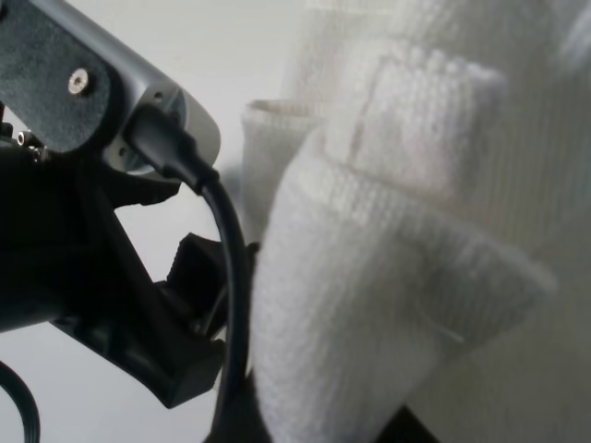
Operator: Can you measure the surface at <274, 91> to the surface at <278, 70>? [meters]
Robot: Looks like 0.011 m.
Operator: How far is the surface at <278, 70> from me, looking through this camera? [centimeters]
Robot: It's about 27.5 cm away.
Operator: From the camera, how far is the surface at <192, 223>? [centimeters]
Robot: It's about 31.5 cm away.
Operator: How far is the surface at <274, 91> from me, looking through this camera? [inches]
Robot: Somewhere near 10.8 in.
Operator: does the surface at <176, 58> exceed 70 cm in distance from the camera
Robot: Nope.
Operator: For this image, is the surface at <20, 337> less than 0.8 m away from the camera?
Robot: Yep.
